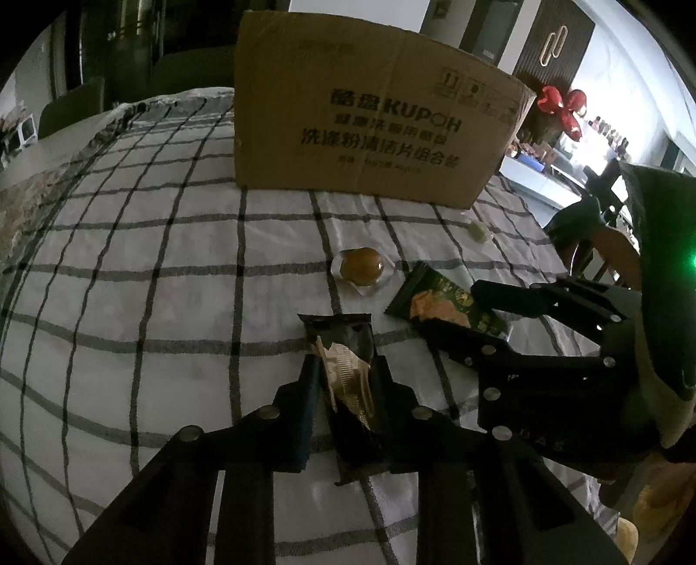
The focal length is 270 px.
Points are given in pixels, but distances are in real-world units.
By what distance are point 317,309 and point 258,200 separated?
4.43 inches

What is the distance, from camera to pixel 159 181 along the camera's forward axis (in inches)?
7.88

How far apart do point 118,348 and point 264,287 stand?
0.339 feet

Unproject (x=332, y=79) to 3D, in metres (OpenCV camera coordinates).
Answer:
(-0.008, -0.143, 0.135)

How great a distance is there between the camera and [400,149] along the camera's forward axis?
0.189 m

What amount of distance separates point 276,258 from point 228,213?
2.47 inches

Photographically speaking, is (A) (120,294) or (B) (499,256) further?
(B) (499,256)

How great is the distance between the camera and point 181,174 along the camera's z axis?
0.210 m

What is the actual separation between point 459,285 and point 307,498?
0.574 feet

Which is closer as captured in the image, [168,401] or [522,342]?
[168,401]

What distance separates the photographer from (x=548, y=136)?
1626mm

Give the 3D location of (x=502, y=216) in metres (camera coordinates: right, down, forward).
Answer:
(0.191, -0.097, 0.275)

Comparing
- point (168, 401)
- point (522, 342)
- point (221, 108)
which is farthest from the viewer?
point (221, 108)

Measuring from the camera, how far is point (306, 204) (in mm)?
210

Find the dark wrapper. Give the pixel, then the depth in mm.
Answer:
[348,370], 119 mm

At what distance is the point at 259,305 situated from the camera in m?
0.152

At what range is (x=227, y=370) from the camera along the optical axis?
0.127 metres

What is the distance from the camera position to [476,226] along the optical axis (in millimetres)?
232
